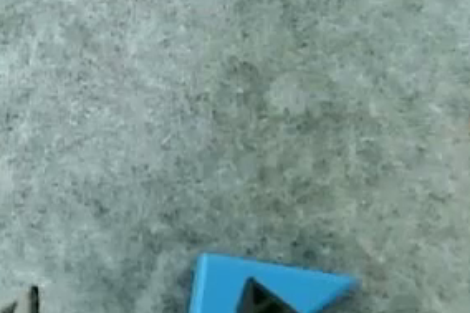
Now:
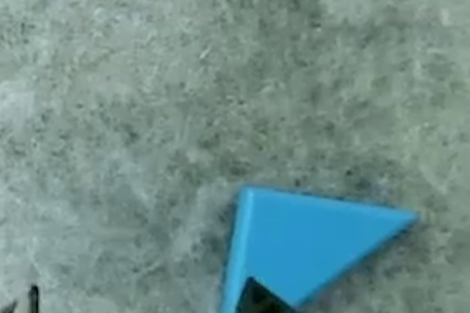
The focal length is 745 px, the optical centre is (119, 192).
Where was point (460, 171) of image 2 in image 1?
[395, 243]
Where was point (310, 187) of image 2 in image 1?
[260, 256]
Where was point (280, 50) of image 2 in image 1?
[231, 137]
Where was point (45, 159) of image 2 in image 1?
[23, 231]
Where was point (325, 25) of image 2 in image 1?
[270, 116]
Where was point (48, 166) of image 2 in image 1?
[26, 236]
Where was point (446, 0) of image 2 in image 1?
[373, 96]
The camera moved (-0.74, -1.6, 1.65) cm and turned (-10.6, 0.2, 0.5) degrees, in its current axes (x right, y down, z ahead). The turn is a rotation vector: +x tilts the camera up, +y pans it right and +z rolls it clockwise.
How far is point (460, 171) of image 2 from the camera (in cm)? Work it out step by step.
Same point in image 1: (395, 243)
Lens distortion: small
Corrected for the turn = (395, 243) rotated by (10.6, -0.2, -0.5) degrees = (393, 102)
Shift in y = 102 - 171 = -69 px
Pixels from centre = 102 - 192 = -90 px
Depth = (focal length * move down - pixels from centre * move ahead) / shift = (745 * (-1.6) - (-90) * 1.65) / (-69) = (-1192 - (-148.5)) / (-69) = -1043.5 / (-69) = 15.1 cm
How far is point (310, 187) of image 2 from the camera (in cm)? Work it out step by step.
Same point in image 1: (260, 256)
Lens distortion: small
Corrected for the turn = (260, 256) rotated by (10.6, -0.2, -0.5) degrees = (257, 117)
Shift in y = 117 - 187 = -70 px
Pixels from centre = 117 - 192 = -75 px
Depth = (focal length * move down - pixels from centre * move ahead) / shift = (745 * (-1.6) - (-75) * 1.65) / (-70) = (-1192 - (-123.75)) / (-70) = -1068.25 / (-70) = 15.3 cm
